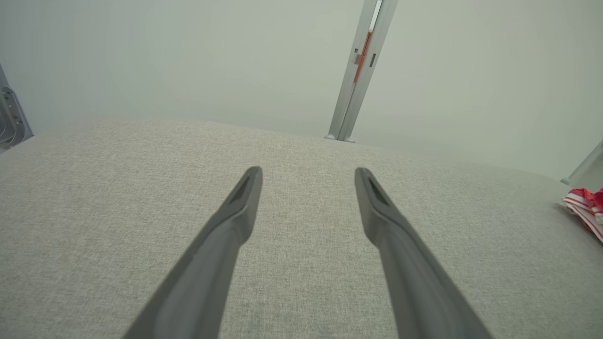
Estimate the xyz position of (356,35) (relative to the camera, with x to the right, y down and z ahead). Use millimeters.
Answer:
(141, -324, 587)

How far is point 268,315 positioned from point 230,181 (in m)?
0.15

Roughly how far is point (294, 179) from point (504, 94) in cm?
78.6

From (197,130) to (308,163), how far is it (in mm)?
189

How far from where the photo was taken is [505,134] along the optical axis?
0.77 metres

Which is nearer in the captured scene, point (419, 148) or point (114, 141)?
point (114, 141)

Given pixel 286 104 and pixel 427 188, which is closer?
pixel 427 188

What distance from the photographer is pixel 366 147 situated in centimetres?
43.3

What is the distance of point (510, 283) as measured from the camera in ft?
0.72

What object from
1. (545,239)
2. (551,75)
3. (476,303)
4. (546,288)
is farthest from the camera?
(551,75)

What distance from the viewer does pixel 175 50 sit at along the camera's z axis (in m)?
0.59

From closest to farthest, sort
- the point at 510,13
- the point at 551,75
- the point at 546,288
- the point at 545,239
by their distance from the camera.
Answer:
the point at 546,288
the point at 545,239
the point at 510,13
the point at 551,75

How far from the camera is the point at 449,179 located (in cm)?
37.5

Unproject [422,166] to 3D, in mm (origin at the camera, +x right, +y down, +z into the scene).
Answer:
(211, 11, 398)

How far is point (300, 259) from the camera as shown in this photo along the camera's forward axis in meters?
0.20

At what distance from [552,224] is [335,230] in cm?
35.5

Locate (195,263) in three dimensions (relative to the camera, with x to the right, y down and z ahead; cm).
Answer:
(-2.9, 2.8, 6.1)

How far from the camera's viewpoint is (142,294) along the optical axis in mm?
156

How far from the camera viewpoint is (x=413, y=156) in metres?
0.44

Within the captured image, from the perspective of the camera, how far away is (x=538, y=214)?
1.110 feet

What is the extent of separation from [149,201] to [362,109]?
0.62 m

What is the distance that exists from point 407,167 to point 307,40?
0.42 metres

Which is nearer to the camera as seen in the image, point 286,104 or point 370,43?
point 370,43
